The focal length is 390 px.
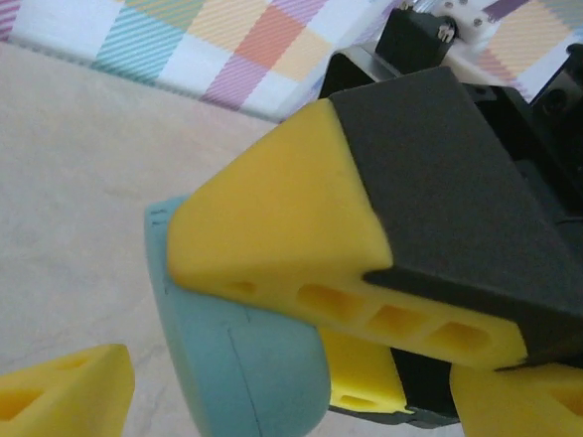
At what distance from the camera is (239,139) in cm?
60.0

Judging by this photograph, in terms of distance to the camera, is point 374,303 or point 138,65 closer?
point 374,303

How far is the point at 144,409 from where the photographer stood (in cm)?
26.7

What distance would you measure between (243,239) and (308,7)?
603mm

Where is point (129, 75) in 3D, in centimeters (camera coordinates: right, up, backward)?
(-21.4, 18.8, -51.0)

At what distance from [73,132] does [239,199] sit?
376 millimetres

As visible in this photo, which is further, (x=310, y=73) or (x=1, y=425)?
(x=310, y=73)

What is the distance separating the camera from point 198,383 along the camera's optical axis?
0.063 metres

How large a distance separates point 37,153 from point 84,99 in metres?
0.109

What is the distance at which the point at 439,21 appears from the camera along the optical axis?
5.23 inches

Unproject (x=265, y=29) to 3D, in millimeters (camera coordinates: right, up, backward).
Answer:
(-38, 276, -566)

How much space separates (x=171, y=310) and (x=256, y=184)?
26mm

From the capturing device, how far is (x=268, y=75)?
2.155 feet

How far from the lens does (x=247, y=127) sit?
2.110 ft

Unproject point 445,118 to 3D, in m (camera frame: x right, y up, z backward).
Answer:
(0.027, 0.018, -0.070)

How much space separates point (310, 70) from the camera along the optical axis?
0.699m

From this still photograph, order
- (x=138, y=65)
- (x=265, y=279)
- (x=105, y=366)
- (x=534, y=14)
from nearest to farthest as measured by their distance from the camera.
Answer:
(x=265, y=279), (x=105, y=366), (x=138, y=65), (x=534, y=14)

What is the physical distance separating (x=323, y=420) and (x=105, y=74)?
455 mm

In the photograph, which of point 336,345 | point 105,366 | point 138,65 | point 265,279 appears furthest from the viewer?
point 138,65

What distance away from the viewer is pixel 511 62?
23.95 inches

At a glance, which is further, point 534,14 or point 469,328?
point 534,14

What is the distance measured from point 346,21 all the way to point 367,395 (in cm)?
65.8

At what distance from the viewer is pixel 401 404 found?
0.337 ft
